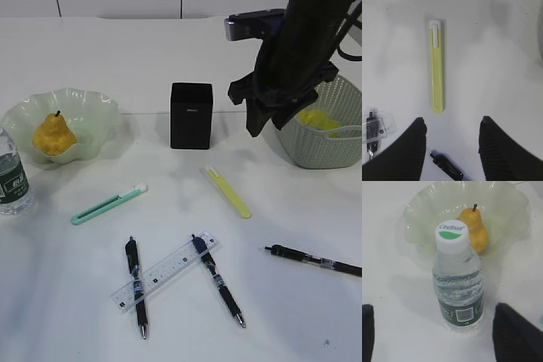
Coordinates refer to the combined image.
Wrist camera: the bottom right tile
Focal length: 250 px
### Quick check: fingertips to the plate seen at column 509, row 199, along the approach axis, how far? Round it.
36 centimetres ahead.

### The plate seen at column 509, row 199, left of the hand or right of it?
I'd say right.

